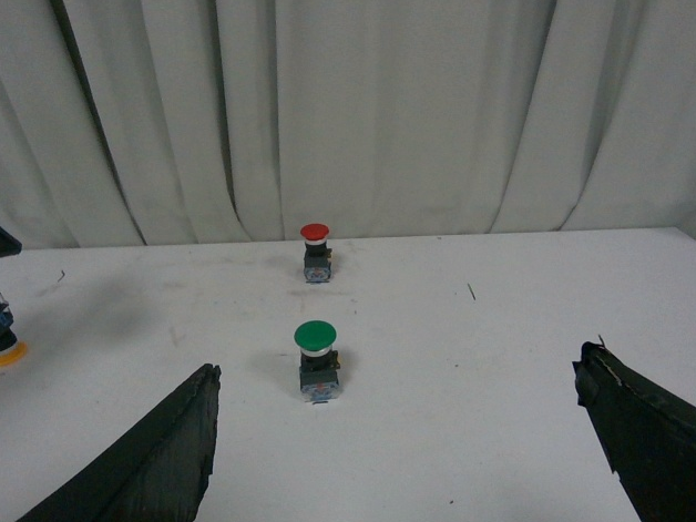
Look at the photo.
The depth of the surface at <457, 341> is 19.8 in.
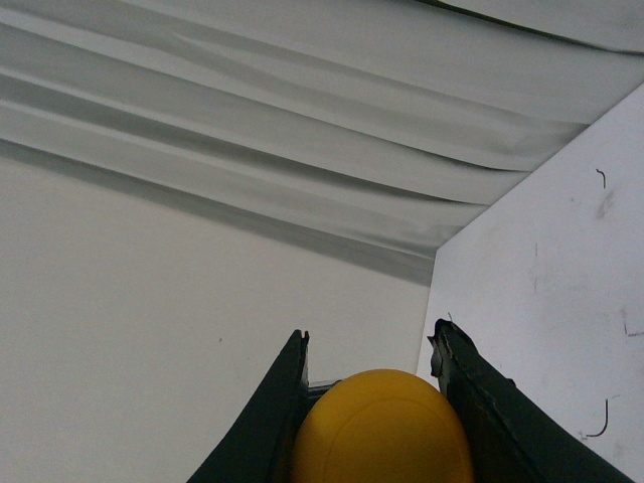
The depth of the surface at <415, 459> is 2.9 in.
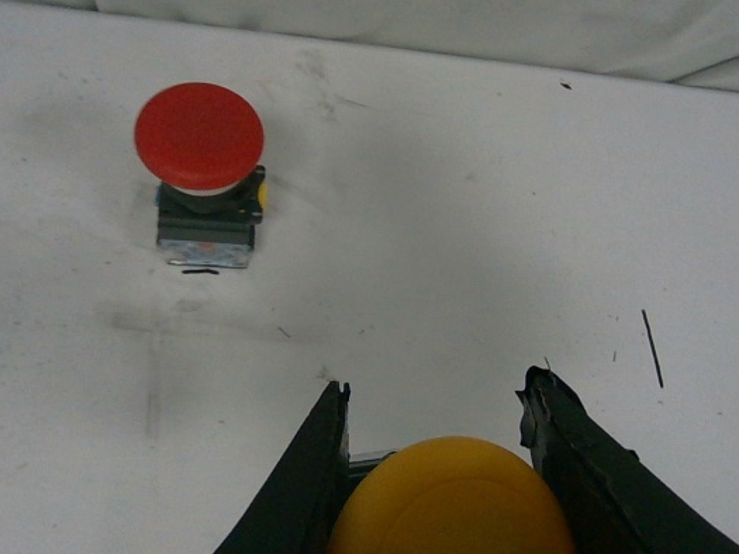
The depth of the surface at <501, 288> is 10.3 in.
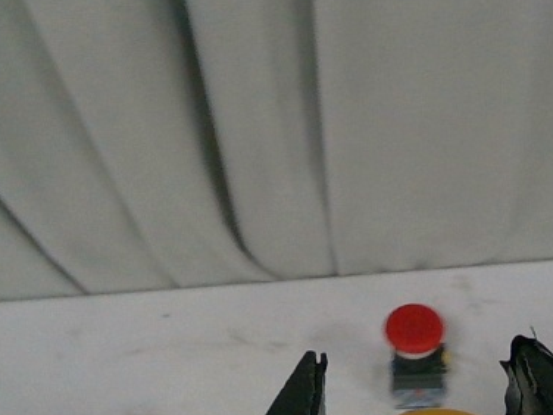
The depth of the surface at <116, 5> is 12.6 in.
